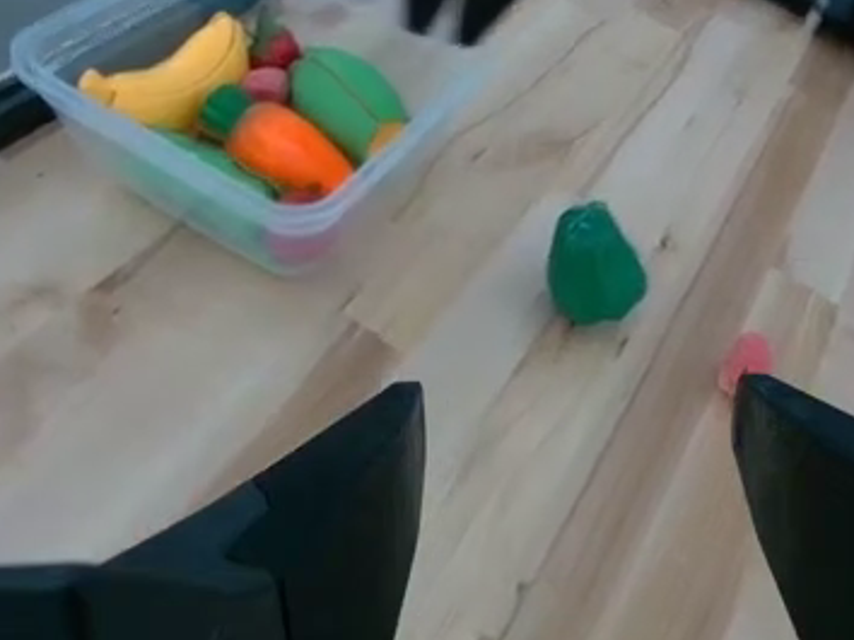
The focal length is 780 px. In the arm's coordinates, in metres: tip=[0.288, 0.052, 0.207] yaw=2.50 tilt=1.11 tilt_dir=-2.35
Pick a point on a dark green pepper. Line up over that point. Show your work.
Dark green pepper: pixel (597, 269)
Spot straight below the gripper: below the image
Gap right in the image ≈ 0.076 m
Gap up in the image ≈ 0.190 m
Image right, in the arm's axes = (cos(yaw), sin(yaw)) = (cos(2.50), sin(2.50)) = (-0.801, 0.598)
Image up, in the arm's axes = (-sin(yaw), cos(yaw)) = (-0.598, -0.801)
Move = gap right * image right + gap up * image up = 0.076 * (-0.801, 0.598) + 0.190 * (-0.598, -0.801) = (-0.174, -0.107) m
Target = tip + move = (0.288, 0.052) + (-0.174, -0.107) = (0.114, -0.055) m
Distance to move = sqrt((-0.174)^2 + (-0.107)^2) = 0.204 m
Already lined up (within 0.02 m)? 0.204 >= 0.02, so no
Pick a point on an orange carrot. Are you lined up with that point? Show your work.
Orange carrot: pixel (285, 146)
Spot straight below the gripper: below the image
Gap right in the image ≈ -0.076 m
Gap up in the image ≈ 0.243 m
Image right, in the arm's axes = (cos(yaw), sin(yaw)) = (cos(2.50), sin(2.50)) = (-0.801, 0.598)
Image up, in the arm's axes = (-sin(yaw), cos(yaw)) = (-0.598, -0.801)
Move = gap right * image right + gap up * image up = -0.076 * (-0.801, 0.598) + 0.243 * (-0.598, -0.801) = (-0.084, -0.240) m
Target = tip + move = (0.288, 0.052) + (-0.084, -0.240) = (0.204, -0.188) m
Distance to move = sqrt((-0.084)^2 + (-0.240)^2) = 0.254 m
Lined up (within 0.02 m)? 0.254 >= 0.02, so no
